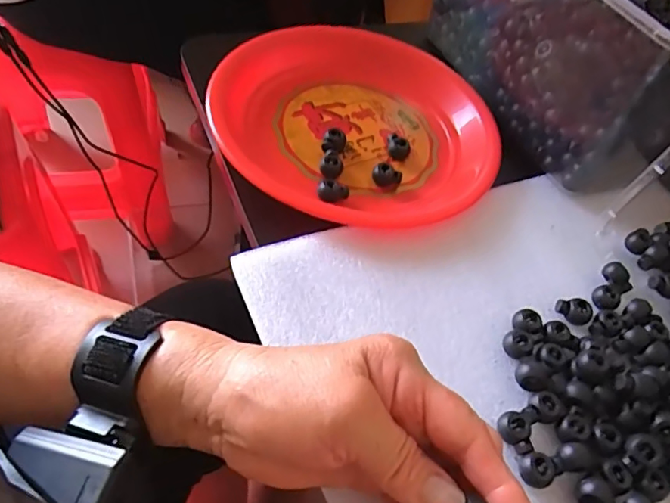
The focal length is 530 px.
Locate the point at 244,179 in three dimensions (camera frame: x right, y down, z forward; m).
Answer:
(-0.060, -0.048, 0.354)

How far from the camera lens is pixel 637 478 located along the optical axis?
282 millimetres

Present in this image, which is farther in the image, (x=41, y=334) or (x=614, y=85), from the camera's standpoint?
(x=614, y=85)

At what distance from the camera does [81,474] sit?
0.741ft

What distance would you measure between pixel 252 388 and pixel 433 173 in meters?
0.260

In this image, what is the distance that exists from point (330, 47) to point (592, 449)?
0.377 meters

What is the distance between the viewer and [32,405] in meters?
0.269

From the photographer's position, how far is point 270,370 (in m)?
0.228

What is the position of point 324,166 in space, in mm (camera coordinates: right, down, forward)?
(-8, -64, 396)

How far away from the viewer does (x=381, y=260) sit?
13.91 inches

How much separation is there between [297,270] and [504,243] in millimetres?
157

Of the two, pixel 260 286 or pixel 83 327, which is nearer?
pixel 83 327

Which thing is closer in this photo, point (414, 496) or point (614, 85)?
point (414, 496)

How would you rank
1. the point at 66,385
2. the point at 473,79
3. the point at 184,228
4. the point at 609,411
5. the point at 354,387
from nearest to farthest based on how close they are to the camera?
the point at 354,387, the point at 66,385, the point at 609,411, the point at 473,79, the point at 184,228

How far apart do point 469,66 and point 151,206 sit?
0.797 m

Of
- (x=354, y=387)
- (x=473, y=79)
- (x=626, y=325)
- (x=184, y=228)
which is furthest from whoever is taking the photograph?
(x=184, y=228)

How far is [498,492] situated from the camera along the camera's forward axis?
215mm

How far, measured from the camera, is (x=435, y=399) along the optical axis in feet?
0.744

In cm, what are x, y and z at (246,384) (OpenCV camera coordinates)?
(-3.8, 5.6, 22.5)

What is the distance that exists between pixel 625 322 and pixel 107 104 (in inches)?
36.25

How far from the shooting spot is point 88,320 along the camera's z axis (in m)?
0.264

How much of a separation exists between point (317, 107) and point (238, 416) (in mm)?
296

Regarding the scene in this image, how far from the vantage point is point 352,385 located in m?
0.214
